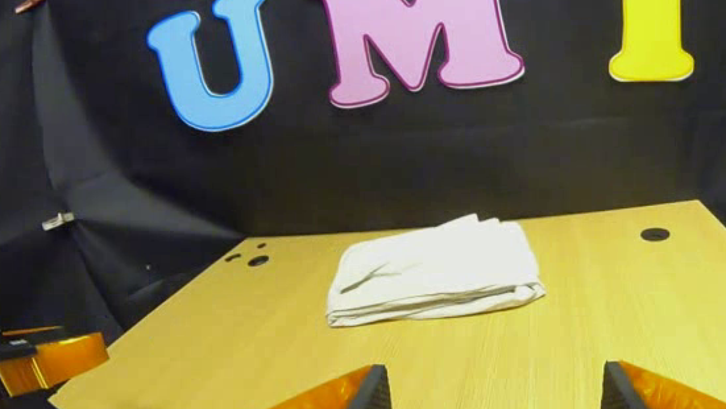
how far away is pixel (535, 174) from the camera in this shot 76.9 centimeters
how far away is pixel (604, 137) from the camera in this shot 68.1 centimeters
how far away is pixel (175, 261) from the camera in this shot 107.8 centimeters
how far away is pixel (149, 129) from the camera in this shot 92.5 centimeters
